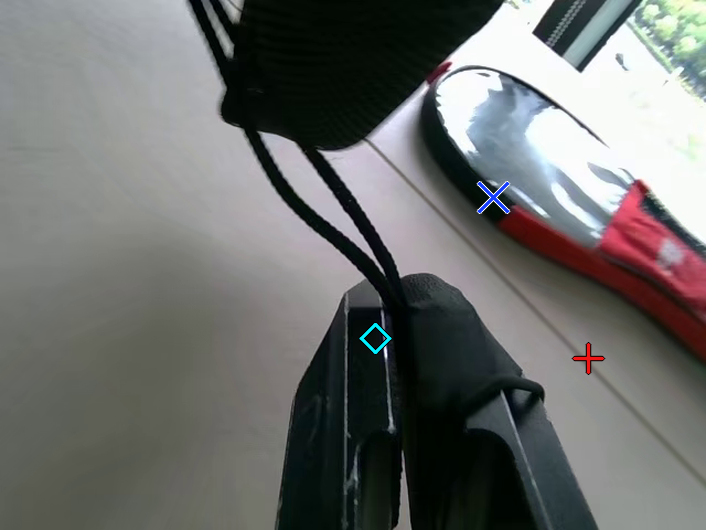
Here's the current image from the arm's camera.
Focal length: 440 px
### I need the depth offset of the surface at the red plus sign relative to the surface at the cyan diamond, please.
That's about 15.8 centimetres.

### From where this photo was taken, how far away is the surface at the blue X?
It's roughly 26.2 centimetres from the lens.

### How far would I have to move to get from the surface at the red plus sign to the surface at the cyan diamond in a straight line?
About 20.2 centimetres.

